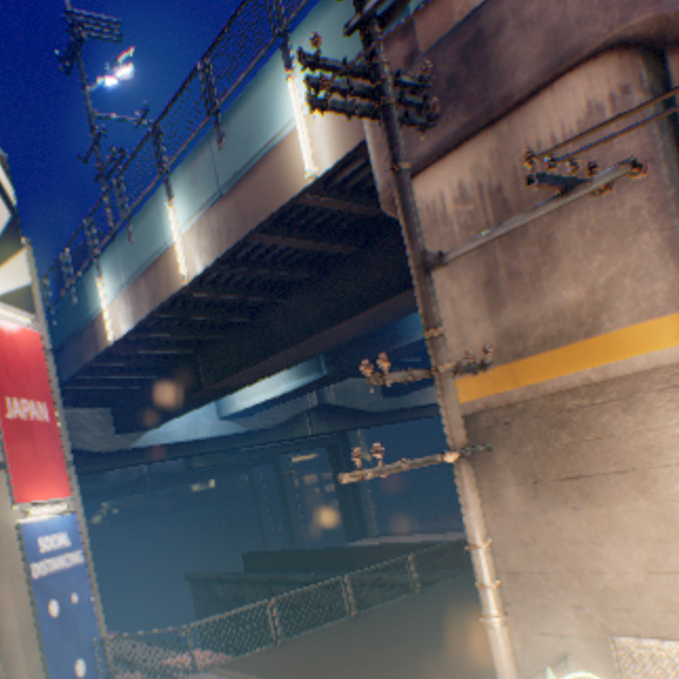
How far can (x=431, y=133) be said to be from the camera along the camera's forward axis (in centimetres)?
958

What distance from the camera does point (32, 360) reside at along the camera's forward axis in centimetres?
1591

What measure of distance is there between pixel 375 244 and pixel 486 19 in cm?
778

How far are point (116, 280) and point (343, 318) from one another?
696cm

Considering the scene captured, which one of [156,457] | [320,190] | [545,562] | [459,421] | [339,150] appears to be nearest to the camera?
[459,421]

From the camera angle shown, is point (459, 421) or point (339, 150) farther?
point (339, 150)

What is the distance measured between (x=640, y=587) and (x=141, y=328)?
15885 mm

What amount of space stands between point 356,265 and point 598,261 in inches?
371

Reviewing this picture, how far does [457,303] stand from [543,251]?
134 centimetres

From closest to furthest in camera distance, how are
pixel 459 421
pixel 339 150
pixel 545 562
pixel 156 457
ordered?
pixel 459 421 → pixel 545 562 → pixel 339 150 → pixel 156 457

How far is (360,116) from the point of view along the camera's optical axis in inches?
315

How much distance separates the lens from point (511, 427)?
8.83 m

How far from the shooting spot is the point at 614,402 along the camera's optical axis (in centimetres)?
786

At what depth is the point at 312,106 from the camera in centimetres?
756

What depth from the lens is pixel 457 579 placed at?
66.4 feet

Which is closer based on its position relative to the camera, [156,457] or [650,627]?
[650,627]

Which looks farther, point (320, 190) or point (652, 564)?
point (320, 190)

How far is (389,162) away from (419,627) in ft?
37.6

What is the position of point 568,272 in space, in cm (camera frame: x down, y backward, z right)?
(-67, -822, 253)

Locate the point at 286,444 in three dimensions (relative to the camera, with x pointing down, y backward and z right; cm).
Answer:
(873, -5423, -439)

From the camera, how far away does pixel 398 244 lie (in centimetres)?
1598

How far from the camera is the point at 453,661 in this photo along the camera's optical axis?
40.5 feet

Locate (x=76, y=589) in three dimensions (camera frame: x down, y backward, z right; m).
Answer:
(5.99, -14.81, -6.33)
